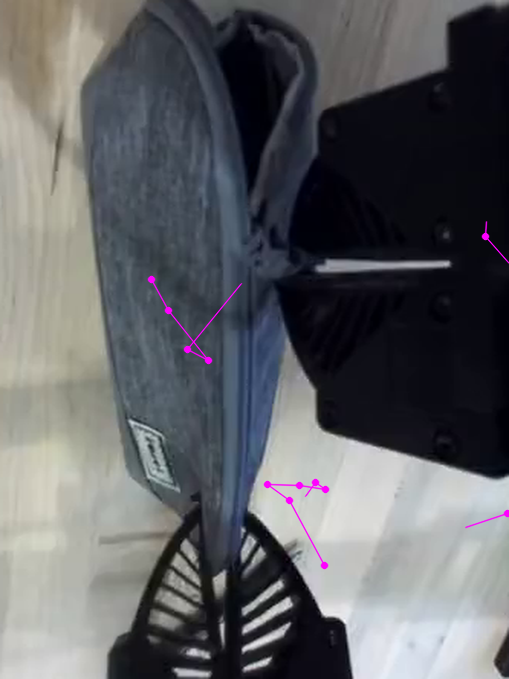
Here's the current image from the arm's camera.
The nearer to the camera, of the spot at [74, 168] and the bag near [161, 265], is the bag near [161, 265].
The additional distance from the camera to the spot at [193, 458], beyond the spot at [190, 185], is forty-three millimetres.
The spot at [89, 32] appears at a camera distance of two hundred eleven millimetres.
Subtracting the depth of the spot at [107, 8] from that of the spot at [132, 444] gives fifty-seven millimetres.
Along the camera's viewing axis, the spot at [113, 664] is two hundred six millimetres out.
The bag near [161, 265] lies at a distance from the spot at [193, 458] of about eighty-one millimetres.
